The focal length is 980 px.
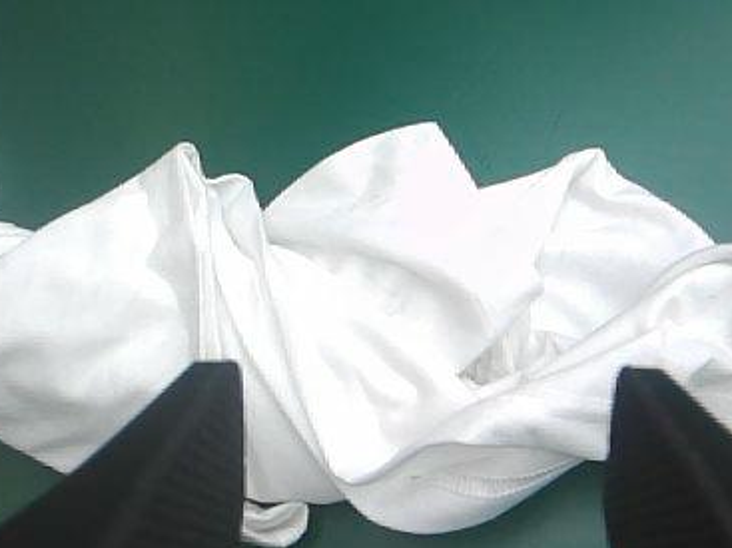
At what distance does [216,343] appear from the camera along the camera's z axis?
346mm

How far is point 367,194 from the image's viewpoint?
1.197ft

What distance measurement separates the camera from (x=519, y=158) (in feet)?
1.315

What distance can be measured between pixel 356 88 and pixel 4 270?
162mm

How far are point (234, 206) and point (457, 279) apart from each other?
0.105m

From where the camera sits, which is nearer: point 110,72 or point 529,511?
point 529,511

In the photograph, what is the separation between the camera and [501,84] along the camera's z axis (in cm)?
41.5

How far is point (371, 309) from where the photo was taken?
34.4 centimetres

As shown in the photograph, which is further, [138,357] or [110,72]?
[110,72]

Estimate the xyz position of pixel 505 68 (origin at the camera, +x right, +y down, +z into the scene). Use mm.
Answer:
(60, -89, 418)

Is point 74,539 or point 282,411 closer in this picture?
point 74,539

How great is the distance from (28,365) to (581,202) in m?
0.215

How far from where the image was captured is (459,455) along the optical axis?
0.310 meters

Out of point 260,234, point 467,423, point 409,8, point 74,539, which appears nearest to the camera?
point 74,539

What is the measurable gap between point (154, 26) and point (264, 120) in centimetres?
8.2

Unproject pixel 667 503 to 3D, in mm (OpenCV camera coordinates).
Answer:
(30, 22, 99)

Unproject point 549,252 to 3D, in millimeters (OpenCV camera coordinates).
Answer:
(70, -8, 371)

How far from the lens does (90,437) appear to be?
0.384m

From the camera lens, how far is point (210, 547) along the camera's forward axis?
11.0 cm

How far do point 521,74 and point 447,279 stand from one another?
0.128 metres

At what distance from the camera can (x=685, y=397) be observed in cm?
11.0

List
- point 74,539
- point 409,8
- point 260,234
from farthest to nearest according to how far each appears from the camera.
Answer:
point 409,8, point 260,234, point 74,539

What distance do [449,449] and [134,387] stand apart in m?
0.121
